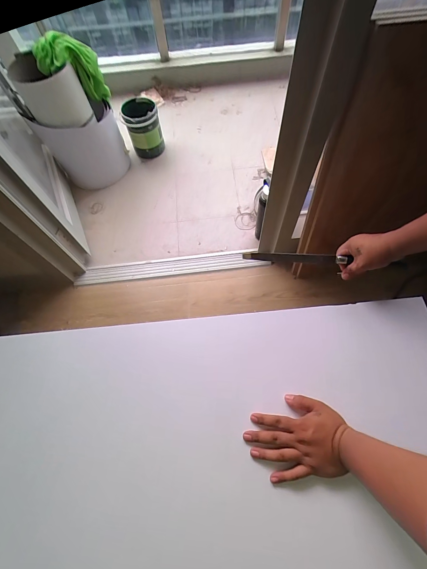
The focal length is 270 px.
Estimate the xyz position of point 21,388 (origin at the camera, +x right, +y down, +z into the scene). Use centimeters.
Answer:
(-39.9, 21.7, 57.2)

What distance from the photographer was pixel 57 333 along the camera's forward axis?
1.889 ft

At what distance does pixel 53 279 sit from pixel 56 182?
0.468 meters

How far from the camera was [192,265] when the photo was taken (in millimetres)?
1084

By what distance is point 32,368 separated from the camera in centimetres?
57.5

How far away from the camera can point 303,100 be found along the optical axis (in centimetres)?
59.3

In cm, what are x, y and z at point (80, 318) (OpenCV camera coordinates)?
(-49.9, 12.9, 102.8)

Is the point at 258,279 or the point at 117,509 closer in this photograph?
the point at 117,509

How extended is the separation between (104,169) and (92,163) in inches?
2.67

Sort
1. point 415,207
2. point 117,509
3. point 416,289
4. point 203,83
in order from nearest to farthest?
point 117,509 → point 415,207 → point 416,289 → point 203,83

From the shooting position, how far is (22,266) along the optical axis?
953 millimetres

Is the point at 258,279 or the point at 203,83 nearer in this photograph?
the point at 258,279

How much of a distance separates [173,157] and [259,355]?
1180 mm

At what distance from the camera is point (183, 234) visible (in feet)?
3.944

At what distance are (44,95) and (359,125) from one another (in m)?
1.106

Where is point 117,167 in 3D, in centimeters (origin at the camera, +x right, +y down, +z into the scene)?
(-46.9, -57.3, 133.9)

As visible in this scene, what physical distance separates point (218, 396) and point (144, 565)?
297 mm

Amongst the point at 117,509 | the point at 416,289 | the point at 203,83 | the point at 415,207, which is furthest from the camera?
the point at 203,83

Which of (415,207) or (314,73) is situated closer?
(314,73)

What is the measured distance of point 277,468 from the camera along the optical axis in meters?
0.447

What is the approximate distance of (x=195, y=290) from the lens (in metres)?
1.053

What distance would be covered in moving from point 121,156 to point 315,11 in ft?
3.667

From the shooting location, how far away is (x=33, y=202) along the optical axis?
851 millimetres
